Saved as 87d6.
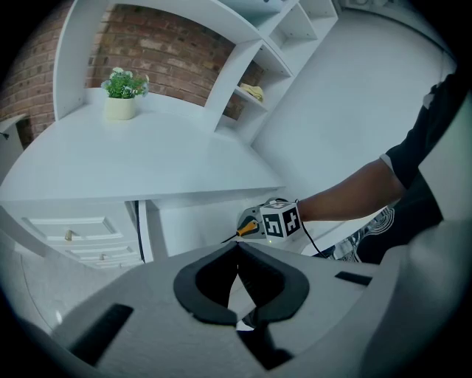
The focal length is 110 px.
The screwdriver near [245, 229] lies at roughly 352 mm from the camera.
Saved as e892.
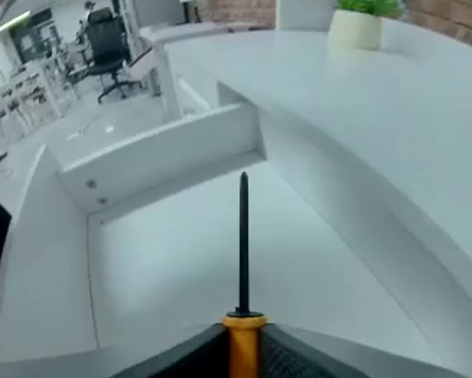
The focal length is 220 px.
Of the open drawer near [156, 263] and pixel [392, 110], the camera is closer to pixel [392, 110].
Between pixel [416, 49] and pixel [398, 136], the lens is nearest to pixel [398, 136].
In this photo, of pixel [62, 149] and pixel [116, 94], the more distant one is pixel [116, 94].
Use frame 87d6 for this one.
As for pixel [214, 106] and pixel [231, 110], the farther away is pixel [231, 110].
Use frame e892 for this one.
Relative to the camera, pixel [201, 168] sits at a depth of 339 mm.
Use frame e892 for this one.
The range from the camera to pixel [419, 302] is 136 mm.
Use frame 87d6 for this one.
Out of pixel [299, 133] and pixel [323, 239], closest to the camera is pixel [323, 239].
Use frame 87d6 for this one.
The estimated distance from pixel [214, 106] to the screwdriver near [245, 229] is 592 mm.
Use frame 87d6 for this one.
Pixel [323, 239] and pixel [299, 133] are 806 mm apart.
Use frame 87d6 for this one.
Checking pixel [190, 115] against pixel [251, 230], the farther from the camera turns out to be pixel [190, 115].
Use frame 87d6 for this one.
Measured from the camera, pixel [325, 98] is 553 mm away.
